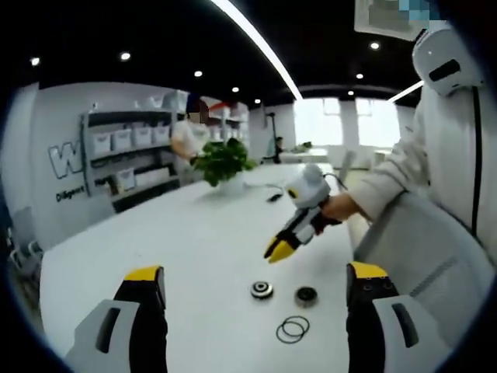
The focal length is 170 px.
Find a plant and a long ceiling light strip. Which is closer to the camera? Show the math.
Plant: pixel (221, 161), depth ≈ 85.5 cm
Long ceiling light strip: pixel (273, 60), depth ≈ 219.4 cm
Depths: 85.5 < 219.4
Closer: plant
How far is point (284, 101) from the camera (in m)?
4.865
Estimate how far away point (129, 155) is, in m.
2.069
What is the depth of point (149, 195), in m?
2.433
